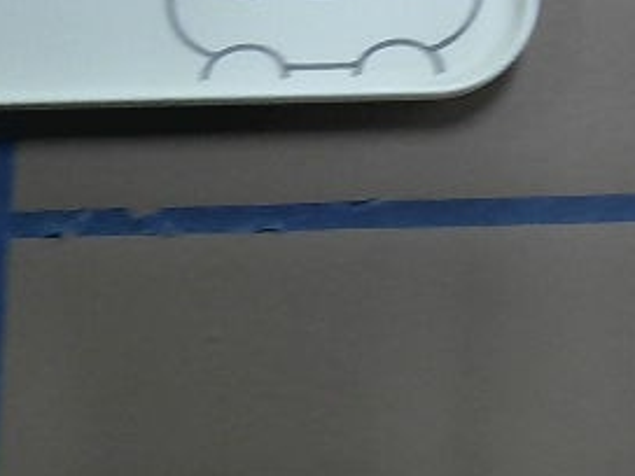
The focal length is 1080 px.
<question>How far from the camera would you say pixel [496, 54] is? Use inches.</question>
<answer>about 14.9 inches</answer>
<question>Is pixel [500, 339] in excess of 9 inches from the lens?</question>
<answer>yes</answer>
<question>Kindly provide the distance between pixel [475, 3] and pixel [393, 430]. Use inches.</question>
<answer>about 6.0 inches</answer>
